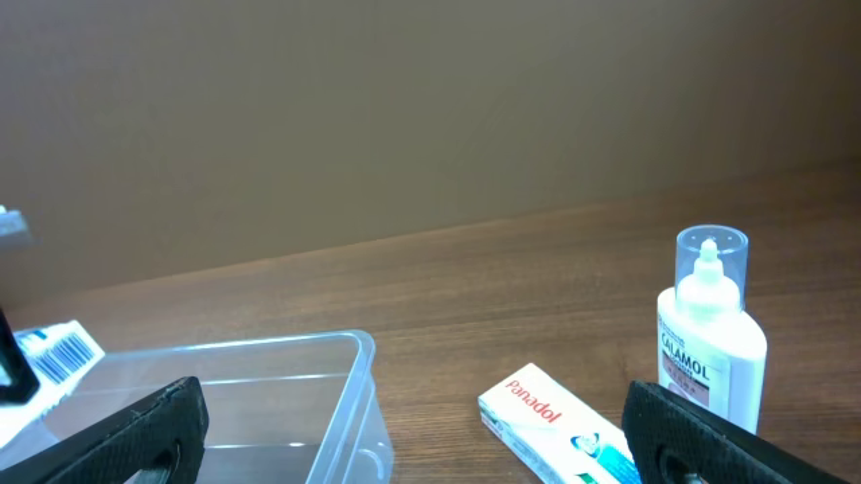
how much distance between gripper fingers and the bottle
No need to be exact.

183mm

